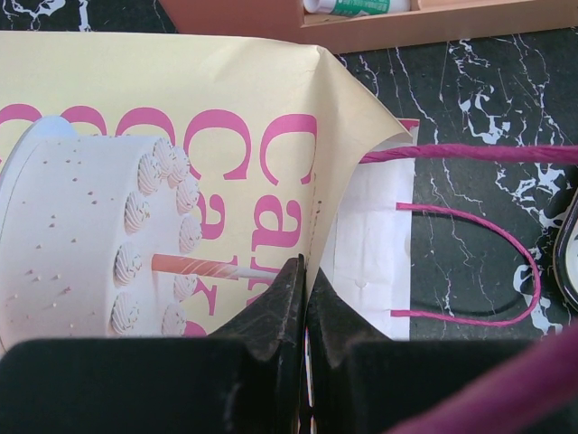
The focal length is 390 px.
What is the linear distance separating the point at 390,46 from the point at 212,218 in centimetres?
21.0

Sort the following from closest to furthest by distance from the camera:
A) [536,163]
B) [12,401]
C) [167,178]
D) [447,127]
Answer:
[12,401]
[167,178]
[536,163]
[447,127]

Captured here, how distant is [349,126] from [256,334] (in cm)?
9.5

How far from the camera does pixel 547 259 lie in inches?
10.71

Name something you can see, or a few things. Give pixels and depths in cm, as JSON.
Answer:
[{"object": "paper bag", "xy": [160, 99], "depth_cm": 18.4}]

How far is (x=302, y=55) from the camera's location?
175 millimetres

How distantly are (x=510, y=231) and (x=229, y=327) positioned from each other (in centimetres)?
26.0

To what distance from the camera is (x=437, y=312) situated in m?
0.275

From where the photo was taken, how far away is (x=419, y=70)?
29.4cm

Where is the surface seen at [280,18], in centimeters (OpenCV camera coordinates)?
(-0.5, -12.7, 25.1)

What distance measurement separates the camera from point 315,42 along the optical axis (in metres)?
0.280

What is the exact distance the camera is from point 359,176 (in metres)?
0.289

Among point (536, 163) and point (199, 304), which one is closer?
point (199, 304)

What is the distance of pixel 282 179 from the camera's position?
172 millimetres

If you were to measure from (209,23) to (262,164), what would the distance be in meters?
0.130

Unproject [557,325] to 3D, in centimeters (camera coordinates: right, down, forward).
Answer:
(19.3, 7.8, 26.6)

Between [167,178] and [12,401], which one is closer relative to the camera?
[12,401]

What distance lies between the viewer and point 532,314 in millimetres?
269
